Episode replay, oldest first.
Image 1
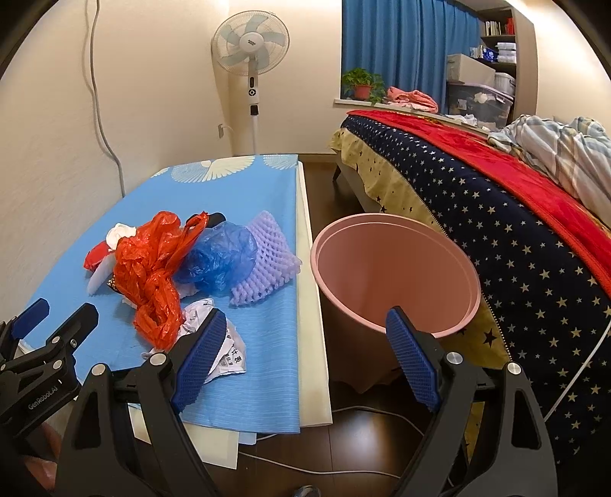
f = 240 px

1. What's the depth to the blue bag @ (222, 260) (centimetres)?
23.1 centimeters.
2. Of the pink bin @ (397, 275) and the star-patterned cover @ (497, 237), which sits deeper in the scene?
The pink bin.
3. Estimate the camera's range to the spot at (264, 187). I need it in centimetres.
47.8 centimeters.
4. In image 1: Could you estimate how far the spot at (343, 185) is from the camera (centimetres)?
137.2 centimeters.
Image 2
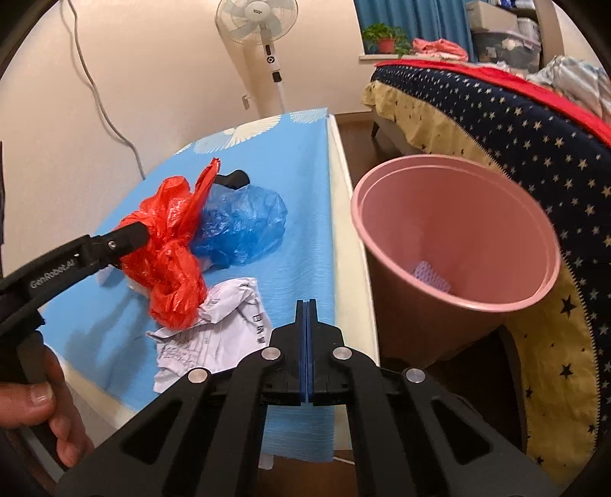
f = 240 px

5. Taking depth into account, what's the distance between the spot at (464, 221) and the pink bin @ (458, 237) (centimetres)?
3.3 centimeters.
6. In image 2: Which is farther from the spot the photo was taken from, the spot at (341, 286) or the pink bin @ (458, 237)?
The pink bin @ (458, 237).
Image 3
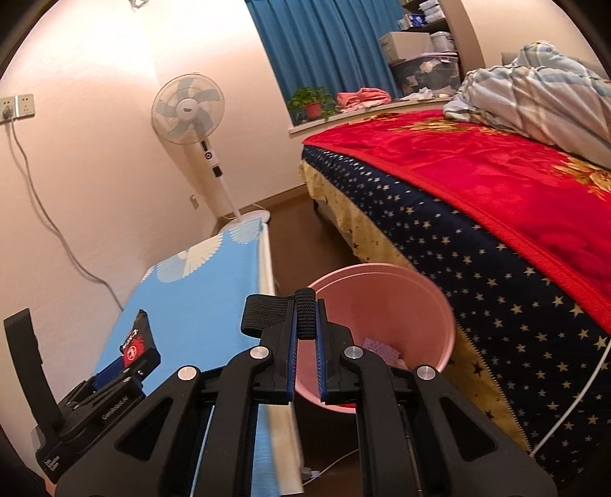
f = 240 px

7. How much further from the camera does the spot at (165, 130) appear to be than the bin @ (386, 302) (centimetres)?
64.0 centimeters.
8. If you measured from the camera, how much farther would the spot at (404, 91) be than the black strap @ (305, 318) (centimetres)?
175.2 centimeters.
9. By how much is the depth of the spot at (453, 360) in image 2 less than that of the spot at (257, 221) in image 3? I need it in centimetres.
32.2 centimeters.
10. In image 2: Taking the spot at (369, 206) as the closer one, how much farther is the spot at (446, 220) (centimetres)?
6.4 centimeters.
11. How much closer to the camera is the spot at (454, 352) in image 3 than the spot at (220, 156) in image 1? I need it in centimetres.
102.7 centimeters.
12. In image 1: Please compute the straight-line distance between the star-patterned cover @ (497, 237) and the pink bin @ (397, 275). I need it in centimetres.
22.3 centimeters.
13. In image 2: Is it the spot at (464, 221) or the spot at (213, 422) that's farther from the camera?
The spot at (464, 221).
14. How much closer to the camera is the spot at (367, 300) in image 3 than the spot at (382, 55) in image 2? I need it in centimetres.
67.4 centimeters.
